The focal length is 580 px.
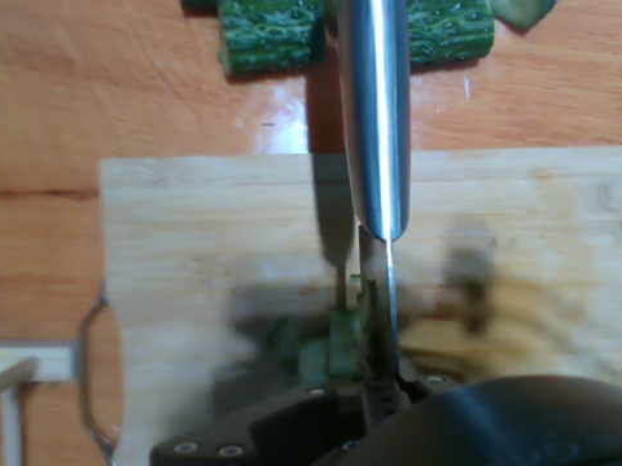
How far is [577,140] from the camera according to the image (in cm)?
33.9

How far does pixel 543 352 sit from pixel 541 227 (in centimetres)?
6.8

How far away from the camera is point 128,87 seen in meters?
0.332

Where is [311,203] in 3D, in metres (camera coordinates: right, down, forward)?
(0.000, -0.016, 0.320)

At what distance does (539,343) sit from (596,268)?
51mm

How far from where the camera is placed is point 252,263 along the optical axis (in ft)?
1.051

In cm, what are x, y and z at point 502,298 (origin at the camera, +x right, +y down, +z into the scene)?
(10.4, 3.6, 32.5)

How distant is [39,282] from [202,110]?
0.452 feet

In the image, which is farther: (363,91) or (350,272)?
(350,272)

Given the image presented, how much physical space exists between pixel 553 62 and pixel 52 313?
1.049 ft

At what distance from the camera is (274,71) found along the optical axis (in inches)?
13.11

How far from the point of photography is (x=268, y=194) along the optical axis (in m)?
0.319

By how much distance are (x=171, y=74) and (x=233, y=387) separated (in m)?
0.180

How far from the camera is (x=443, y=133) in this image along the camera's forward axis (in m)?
0.337

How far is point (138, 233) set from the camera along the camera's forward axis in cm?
31.9

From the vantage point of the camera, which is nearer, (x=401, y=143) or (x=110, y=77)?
(x=401, y=143)

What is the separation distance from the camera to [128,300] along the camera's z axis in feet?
1.050

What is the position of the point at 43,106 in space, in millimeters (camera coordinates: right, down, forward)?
(-153, -72, 331)

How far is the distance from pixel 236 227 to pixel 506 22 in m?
0.189

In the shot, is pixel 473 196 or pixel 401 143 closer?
pixel 401 143

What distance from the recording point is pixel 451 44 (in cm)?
30.5
